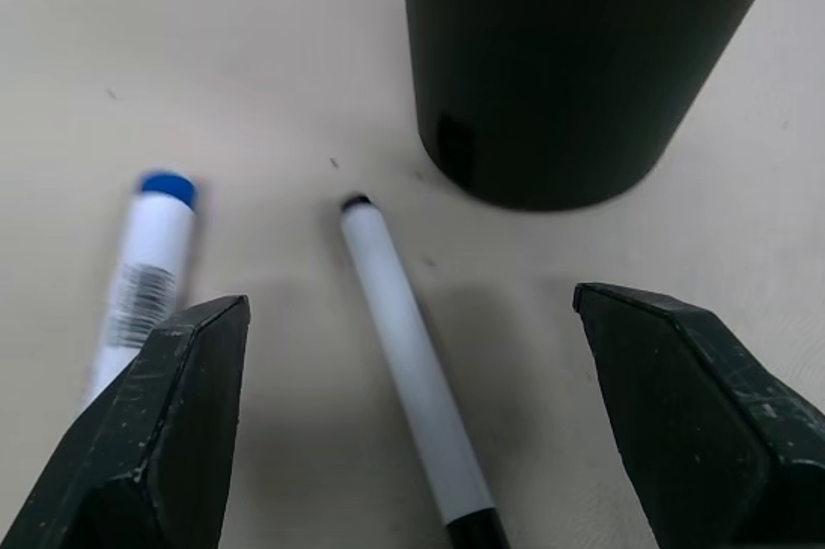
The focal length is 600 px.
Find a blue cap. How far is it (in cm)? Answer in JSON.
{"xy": [167, 182], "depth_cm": 14.3}
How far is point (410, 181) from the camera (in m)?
0.14
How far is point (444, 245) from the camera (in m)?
0.13
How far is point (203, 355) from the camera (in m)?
0.08
